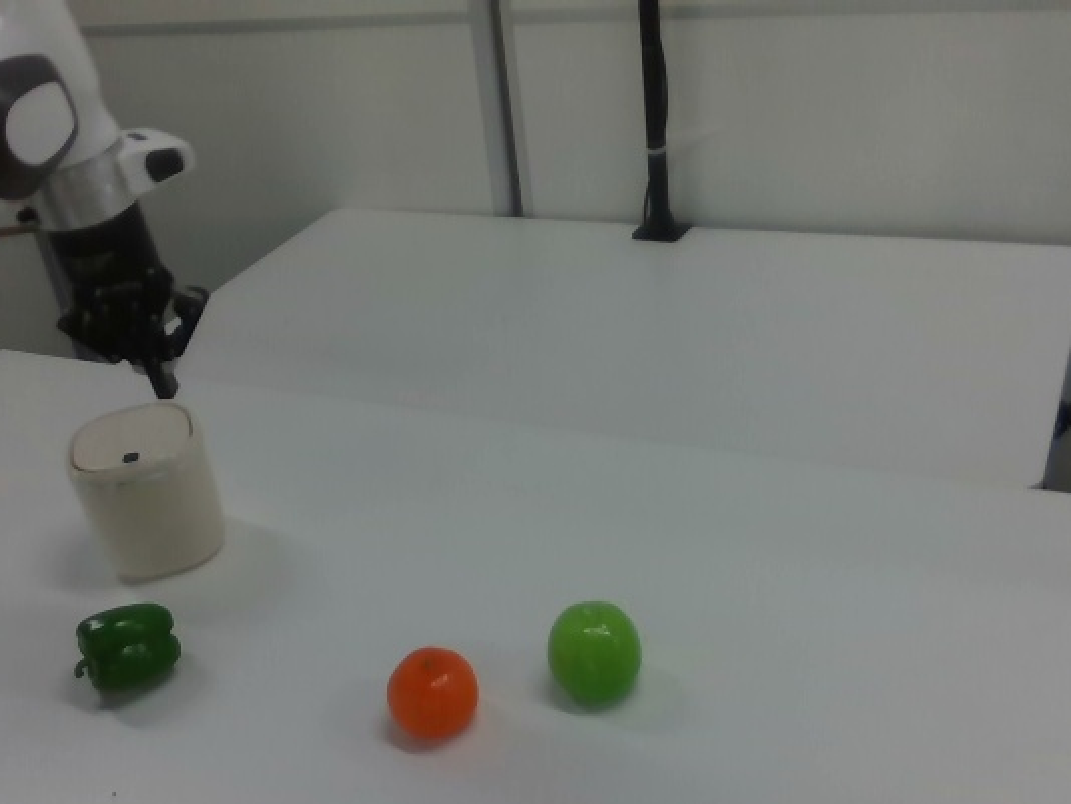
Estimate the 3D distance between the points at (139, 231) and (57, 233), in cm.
6.3
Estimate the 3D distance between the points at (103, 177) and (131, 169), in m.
0.026
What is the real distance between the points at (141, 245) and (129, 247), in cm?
1.2
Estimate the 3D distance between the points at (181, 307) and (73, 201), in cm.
13.0
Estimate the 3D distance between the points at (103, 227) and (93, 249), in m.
0.024
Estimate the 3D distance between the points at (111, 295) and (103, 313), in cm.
1.6
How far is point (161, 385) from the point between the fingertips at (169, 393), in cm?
1.9
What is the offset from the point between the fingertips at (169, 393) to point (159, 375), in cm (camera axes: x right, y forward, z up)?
-0.2, -2.5, 1.4
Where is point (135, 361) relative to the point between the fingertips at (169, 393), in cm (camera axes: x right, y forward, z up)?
-2.0, -3.5, 2.5
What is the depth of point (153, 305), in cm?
100.0
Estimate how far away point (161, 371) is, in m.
1.044
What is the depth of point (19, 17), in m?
0.828
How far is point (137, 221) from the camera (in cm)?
95.8
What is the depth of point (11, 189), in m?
0.819
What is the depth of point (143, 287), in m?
0.990
